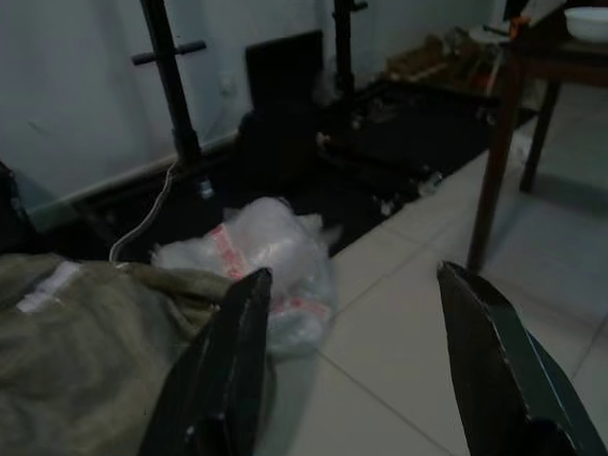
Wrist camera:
**Along the viewing direction, how far away is the spot at pixel 197,350? Give it in m. No need to be exact.**
0.08m.

**For this image, determine the depth of the spot at pixel 118,350. Give it in m. No need to be exact.**
0.65m.

**At what distance from the camera does the spot at pixel 487,176 appear? Give it in m. No need to be exact.**
1.01m.

**distance the spot at pixel 324,258 and the spot at pixel 306,310
Give it in m. No need to be exact.**
0.20m.

**Depth estimate for the spot at pixel 530,406, please. Give it in m. No need to be exact.**
0.07m.

**Seen from the camera, which is farther off, the spot at pixel 549,418 or the spot at pixel 324,258?**
The spot at pixel 324,258.

**How far apart are the spot at pixel 530,406 and the spot at pixel 487,176 in real space, point to point? Give it in m. No need to be exact.**
1.04m.

**What's the length of the vector from the spot at pixel 118,350 to the spot at pixel 549,418? Give it in m. No need to be exact.**
0.68m.

